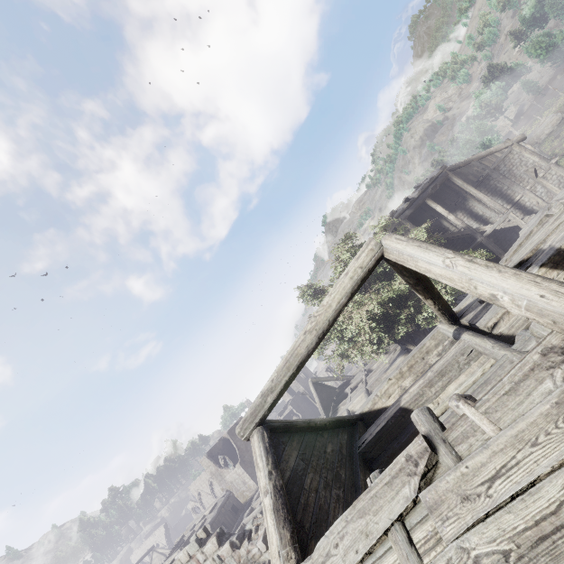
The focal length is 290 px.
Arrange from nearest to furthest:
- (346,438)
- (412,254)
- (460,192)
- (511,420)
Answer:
(511,420) < (412,254) < (346,438) < (460,192)

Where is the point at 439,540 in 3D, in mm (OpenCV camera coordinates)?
(1451, 2365, 2667)

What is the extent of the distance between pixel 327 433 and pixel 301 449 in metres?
1.58

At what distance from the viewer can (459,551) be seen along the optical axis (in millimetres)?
2342

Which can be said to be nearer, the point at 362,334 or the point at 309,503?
the point at 309,503

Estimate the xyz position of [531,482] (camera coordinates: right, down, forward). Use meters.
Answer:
(2.01, 1.61, 2.34)

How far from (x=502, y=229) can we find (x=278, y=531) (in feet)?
84.5

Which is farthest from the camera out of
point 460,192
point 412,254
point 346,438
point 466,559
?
point 460,192

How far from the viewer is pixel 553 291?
2.75m

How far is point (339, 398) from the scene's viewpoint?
28.5m

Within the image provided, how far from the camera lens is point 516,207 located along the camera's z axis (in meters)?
22.0

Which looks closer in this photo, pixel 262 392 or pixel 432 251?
pixel 432 251

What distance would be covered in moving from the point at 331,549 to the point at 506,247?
25825 mm

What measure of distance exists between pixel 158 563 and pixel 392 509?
62.2 m

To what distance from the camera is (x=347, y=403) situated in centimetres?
2452

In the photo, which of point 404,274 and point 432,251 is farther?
point 404,274

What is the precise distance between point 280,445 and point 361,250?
4.45 metres

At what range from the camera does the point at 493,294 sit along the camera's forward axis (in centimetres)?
326

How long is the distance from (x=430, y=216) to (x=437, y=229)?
2.50m

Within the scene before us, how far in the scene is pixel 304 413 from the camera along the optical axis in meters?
56.2

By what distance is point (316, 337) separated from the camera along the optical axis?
579 centimetres

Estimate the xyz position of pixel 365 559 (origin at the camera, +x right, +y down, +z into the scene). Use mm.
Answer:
(881, 2904, 3037)

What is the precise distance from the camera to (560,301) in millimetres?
2652
